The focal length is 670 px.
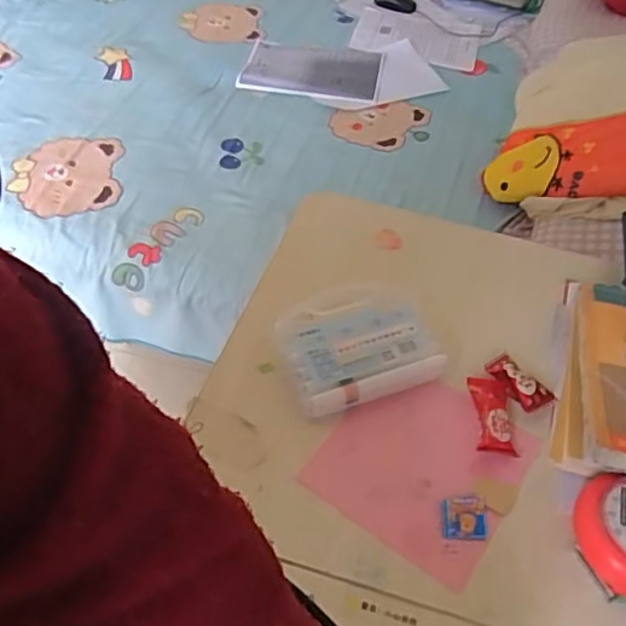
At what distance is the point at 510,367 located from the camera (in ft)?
1.956

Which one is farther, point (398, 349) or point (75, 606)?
point (398, 349)

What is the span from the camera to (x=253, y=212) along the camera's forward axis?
115.8 cm

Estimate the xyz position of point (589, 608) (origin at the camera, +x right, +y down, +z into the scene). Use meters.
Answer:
(0.199, 0.211, 0.490)

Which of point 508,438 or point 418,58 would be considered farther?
point 418,58

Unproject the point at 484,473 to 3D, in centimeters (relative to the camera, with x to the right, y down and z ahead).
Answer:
(13.9, 12.9, 55.0)

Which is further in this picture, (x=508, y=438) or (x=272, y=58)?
(x=272, y=58)

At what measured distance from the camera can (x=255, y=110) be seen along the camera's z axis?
1320 millimetres

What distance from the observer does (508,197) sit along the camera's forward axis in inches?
44.15

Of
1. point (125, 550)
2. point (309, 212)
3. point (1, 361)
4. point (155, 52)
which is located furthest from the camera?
point (155, 52)

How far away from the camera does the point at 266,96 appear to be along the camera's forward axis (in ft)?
4.416

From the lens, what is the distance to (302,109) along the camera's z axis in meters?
1.327

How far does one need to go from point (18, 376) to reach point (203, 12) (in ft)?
4.915

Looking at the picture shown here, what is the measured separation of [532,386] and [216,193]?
2.435 ft

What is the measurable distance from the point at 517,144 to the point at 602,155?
17.8cm

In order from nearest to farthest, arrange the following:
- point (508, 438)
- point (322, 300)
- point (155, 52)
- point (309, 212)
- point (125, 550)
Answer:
point (125, 550), point (508, 438), point (322, 300), point (309, 212), point (155, 52)

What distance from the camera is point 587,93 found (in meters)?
1.124

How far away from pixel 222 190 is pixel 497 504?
802 mm

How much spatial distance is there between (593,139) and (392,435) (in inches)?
28.34

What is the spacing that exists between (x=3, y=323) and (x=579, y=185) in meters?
0.989

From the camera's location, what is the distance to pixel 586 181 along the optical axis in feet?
3.378

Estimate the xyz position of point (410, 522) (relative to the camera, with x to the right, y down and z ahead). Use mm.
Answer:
(76, 160, 531)

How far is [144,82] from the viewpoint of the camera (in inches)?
53.73
